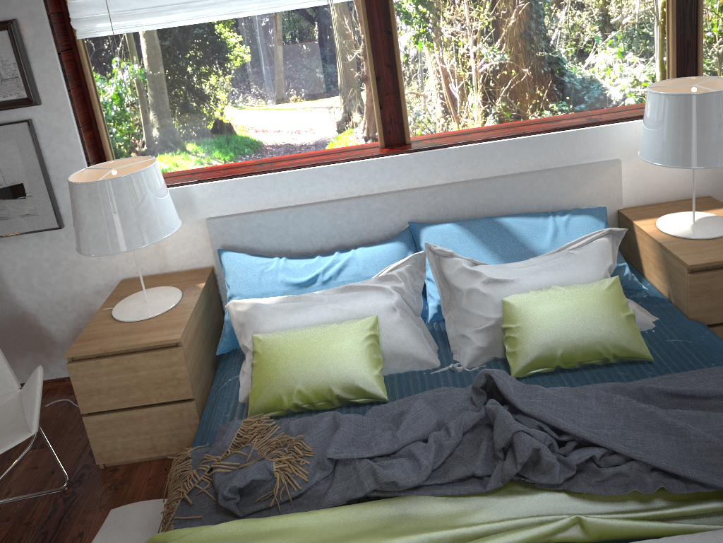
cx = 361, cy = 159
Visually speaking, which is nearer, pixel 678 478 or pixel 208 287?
pixel 678 478

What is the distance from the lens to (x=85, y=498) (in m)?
2.24

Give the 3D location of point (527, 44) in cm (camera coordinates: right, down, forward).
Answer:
(74, -52, 277)

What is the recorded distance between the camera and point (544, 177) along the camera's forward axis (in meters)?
2.75

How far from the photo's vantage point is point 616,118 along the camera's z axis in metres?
2.76

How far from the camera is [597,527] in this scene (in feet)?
4.65

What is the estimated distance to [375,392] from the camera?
6.67ft

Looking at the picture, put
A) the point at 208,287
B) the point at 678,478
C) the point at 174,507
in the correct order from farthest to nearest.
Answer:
the point at 208,287, the point at 174,507, the point at 678,478

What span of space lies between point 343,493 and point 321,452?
0.15 m

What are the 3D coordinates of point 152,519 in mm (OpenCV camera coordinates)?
(-709, 1216, 2085)

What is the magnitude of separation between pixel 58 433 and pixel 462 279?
6.09 feet

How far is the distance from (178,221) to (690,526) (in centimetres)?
192

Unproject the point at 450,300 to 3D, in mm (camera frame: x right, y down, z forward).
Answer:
(339, 539, 2354)

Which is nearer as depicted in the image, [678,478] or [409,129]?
[678,478]

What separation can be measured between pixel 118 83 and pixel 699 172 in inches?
105

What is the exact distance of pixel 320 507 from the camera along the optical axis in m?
1.61

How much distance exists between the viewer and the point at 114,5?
8.59ft

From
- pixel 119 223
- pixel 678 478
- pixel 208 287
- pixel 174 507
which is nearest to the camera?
pixel 678 478

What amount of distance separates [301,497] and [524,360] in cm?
84

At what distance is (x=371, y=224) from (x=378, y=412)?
3.29ft

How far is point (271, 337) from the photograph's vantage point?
86.6 inches

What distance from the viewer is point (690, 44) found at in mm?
2785
